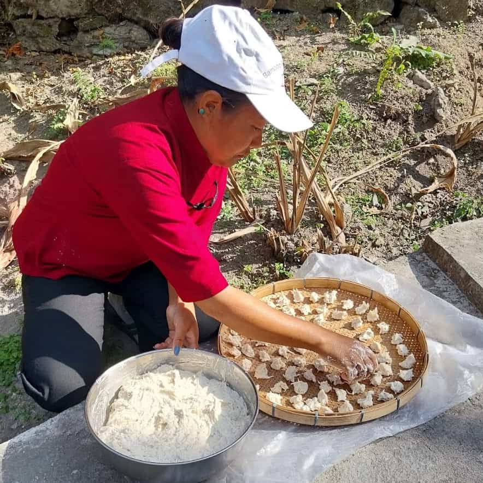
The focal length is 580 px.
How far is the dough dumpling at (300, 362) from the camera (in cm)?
196.0
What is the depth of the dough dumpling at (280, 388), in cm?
186.3
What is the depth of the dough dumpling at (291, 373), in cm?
189.8
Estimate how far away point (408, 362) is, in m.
1.910
